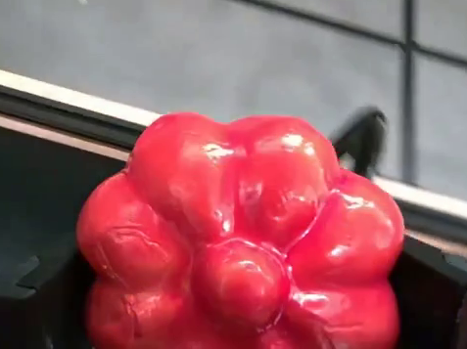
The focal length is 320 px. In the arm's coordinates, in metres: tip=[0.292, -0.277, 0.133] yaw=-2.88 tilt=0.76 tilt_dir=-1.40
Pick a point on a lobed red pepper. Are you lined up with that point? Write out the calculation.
Lobed red pepper: at (243, 232)
Going straight down, the gripper lands at: (235, 227)
Gap right in the image ~ -0.005 m (as if seen from straight overhead; perspective puts the point's pixel right of the landing spot)
Gap up in the image ~ -0.009 m
Image right, in the arm's axes = (cos(yaw), sin(yaw)) = (cos(-2.88), sin(-2.88)) = (-0.966, -0.259)
Image up, in the arm's axes = (-sin(yaw), cos(yaw)) = (0.259, -0.966)
Move = gap right * image right + gap up * image up = -0.005 * (-0.966, -0.259) + (-0.009) * (0.259, -0.966) = (0.002, 0.010) m
New position = tip + move = (0.292, -0.277) + (0.002, 0.010) = (0.294, -0.267) m
Length of the move = sqrt(0.002**2 + 0.010**2) = 0.010 m
Lined up (within 0.02 m)? 0.010 < 0.02, so yes
